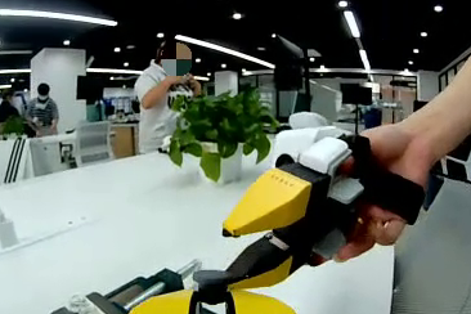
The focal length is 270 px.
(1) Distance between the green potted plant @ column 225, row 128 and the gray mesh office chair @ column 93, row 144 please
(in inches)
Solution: roughly 103.8 inches
